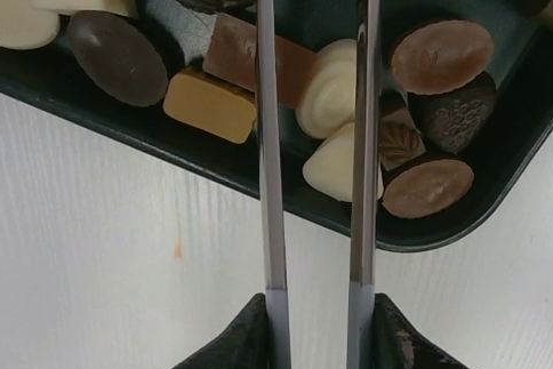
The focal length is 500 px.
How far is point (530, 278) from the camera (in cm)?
24.3
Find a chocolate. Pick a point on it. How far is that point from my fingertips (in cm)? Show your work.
Where the fingertips would meet: at (322, 301), depth ≈ 14.9 cm
Chocolate: at (443, 54), depth ≈ 17.1 cm
Ahead = object depth - fingertip depth = 17.1 - 14.9 = 2.2 cm
Right of the fingertips ≈ 4.2 cm
Down from the fingertips ≈ -8.3 cm
Distance = sqrt(ahead^2 + right^2 + down^2) = sqrt(2.2^2 + 4.2^2 + (-8.3)^2) = 9.6 cm
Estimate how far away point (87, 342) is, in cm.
24.8
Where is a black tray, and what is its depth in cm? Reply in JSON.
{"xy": [544, 63], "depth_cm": 18.2}
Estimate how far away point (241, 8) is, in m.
0.168
